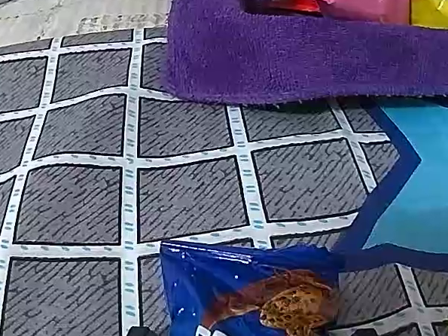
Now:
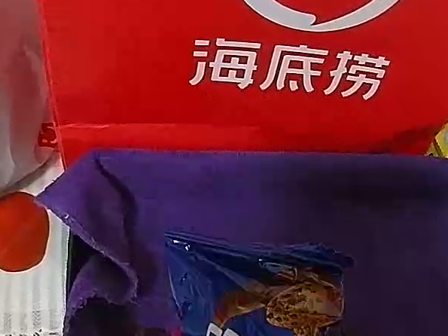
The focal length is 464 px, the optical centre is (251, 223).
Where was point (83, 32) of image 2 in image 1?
out of view
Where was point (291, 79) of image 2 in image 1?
out of view
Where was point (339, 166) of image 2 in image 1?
out of view
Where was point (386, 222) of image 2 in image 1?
out of view
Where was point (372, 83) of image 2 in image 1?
out of view
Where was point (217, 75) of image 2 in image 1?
out of view
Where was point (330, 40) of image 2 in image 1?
out of view
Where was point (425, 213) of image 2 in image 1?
out of view
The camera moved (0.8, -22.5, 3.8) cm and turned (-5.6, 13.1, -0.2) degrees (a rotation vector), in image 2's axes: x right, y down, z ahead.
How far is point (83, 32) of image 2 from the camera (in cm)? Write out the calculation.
Same point in image 1: out of view, so can't triangulate
Depth ≈ 16.9 cm
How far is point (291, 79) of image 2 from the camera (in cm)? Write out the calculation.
Same point in image 1: out of view, so can't triangulate
Depth ≈ 21.2 cm
